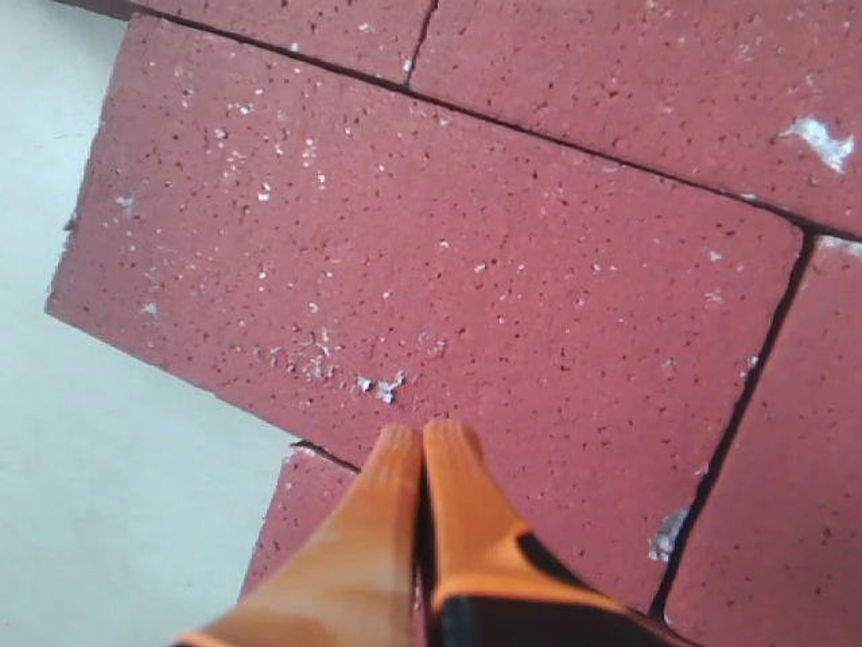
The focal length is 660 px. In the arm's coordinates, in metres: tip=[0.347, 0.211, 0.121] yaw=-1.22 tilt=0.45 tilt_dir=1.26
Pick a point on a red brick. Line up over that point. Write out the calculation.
Red brick: at (771, 572)
Where the gripper would land: (525, 380)
Offset right in the picture ≈ 0.070 m
Offset up in the picture ≈ -0.046 m
Picture right, in the arm's axes = (cos(yaw), sin(yaw)) = (cos(-1.22), sin(-1.22)) = (0.344, -0.939)
Picture up, in the arm's axes = (-sin(yaw), cos(yaw)) = (0.939, 0.344)
Move = offset right × picture right + offset up × picture up = 0.070 × (0.344, -0.939) + (-0.046) × (0.939, 0.344) = (-0.019, -0.082) m
Goal = tip + move = (0.347, 0.211) + (-0.019, -0.082) = (0.328, 0.129) m
Distance to move = √((-0.019)² + (-0.082)²) = 0.084 m
Lined up before the move (within 0.02 m)? 0.084 ≥ 0.02, so no
